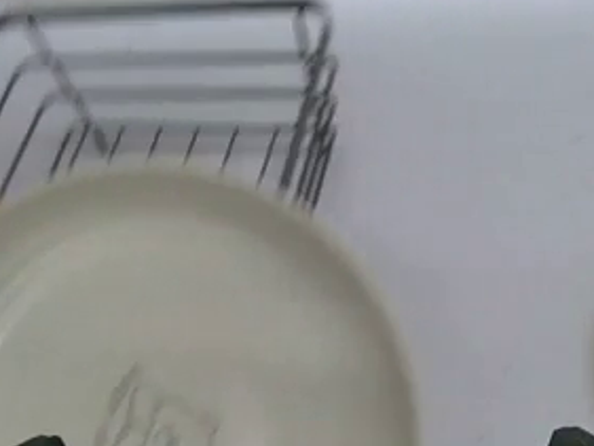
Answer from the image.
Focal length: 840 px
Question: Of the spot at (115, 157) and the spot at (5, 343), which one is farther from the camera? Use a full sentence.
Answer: Measured from the camera, the farther of the spot at (5, 343) and the spot at (115, 157) is the spot at (115, 157).

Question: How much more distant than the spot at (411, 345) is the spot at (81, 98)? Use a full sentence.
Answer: The spot at (81, 98) is farther from the camera than the spot at (411, 345) by 7.5 inches.

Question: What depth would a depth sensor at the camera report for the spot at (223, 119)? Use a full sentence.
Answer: The scene depth at the spot at (223, 119) is 24.1 inches.

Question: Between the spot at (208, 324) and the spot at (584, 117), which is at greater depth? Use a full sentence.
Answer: Measured from the camera, the farther of the spot at (208, 324) and the spot at (584, 117) is the spot at (584, 117).

